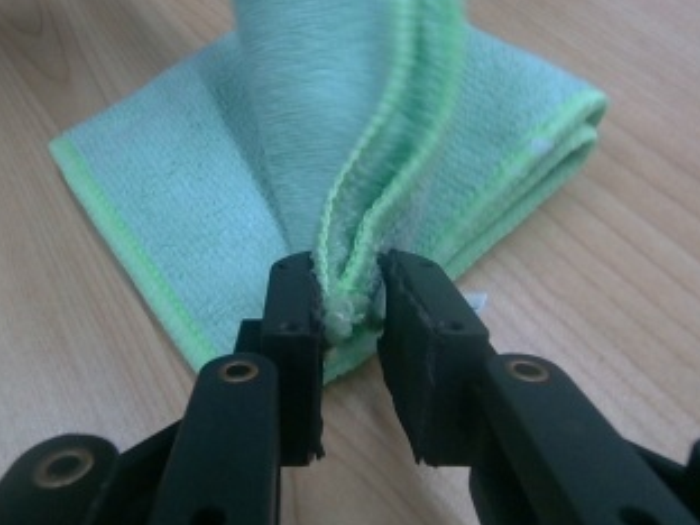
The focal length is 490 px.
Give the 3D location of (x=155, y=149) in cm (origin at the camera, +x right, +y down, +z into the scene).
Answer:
(-6.4, -3.8, 15.7)

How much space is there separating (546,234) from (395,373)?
75 mm

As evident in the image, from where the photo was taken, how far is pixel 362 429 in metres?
0.118

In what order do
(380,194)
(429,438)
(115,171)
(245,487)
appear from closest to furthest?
(245,487), (429,438), (380,194), (115,171)

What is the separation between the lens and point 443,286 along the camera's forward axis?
8.5 centimetres

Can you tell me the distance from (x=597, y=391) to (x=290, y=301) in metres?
0.082

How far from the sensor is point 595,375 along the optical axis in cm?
12.1

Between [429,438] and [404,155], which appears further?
[404,155]

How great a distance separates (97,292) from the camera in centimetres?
14.0

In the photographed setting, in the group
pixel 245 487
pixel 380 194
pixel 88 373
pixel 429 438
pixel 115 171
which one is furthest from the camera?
pixel 115 171

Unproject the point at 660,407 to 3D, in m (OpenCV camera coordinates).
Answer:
(0.071, 0.033, 0.117)

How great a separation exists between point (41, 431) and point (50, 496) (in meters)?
0.092

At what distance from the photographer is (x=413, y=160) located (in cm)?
10.1

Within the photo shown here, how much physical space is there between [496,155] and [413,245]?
38 mm

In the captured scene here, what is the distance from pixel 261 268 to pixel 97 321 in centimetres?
5.4

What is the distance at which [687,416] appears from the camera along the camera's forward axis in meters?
0.116

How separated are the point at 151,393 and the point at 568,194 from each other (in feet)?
0.422

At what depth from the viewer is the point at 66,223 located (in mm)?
153

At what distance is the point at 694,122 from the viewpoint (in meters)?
0.154

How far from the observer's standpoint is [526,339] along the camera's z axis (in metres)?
0.126

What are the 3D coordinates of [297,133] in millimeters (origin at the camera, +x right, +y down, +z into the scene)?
(-13, -31, 117)

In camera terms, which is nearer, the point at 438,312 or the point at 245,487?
the point at 245,487

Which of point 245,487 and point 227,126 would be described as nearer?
point 245,487
